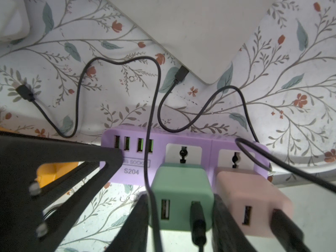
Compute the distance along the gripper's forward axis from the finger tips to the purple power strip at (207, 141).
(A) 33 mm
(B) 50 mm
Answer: B
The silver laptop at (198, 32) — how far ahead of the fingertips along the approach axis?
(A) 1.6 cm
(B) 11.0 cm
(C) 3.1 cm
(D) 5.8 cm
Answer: B
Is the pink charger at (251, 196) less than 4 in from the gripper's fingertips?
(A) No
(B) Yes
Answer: B
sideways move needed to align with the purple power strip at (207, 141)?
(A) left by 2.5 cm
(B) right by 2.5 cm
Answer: B
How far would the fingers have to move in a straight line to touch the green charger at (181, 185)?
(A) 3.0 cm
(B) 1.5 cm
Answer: B
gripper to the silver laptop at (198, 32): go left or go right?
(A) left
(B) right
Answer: B
